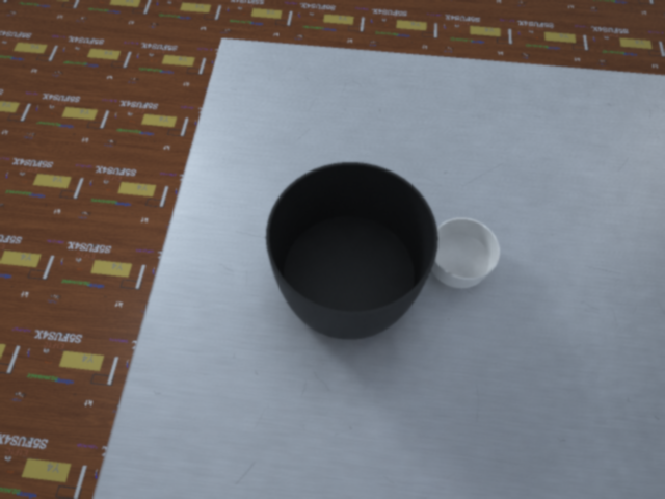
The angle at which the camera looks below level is 64 deg.
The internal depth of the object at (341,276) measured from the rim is 6.7 cm.
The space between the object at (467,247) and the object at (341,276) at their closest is 0.7 cm.
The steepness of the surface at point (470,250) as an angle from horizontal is 0 deg.
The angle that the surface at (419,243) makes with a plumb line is 5 deg.
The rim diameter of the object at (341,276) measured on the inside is 11.2 cm.
